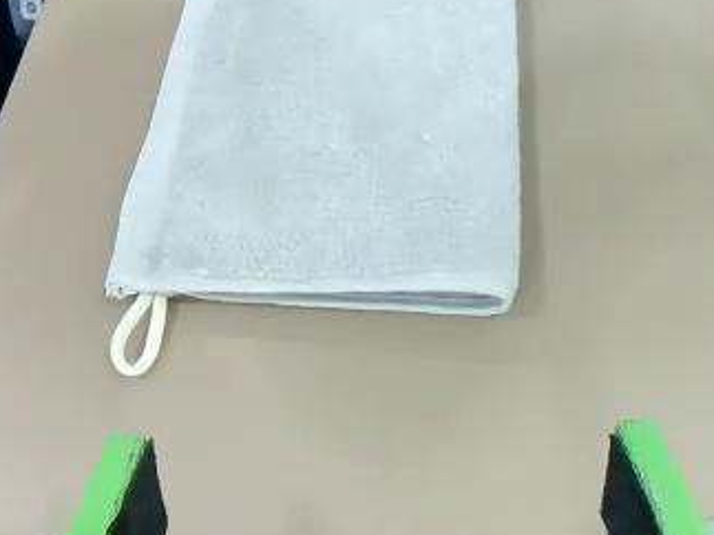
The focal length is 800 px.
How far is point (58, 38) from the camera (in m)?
0.414
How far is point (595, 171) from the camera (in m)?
0.358
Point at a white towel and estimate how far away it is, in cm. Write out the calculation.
Pixel: (341, 60)
Edges: (160, 87), (518, 69)
Apparent size = sqrt((518 - 160)**2 + (87 - 69)**2) = 358 px
Actual size ~ 17.8 cm
Depth = focal length * actual size / apparent size = 800 * 17.8 / 358 = 39.8 cm
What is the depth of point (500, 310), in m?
0.329
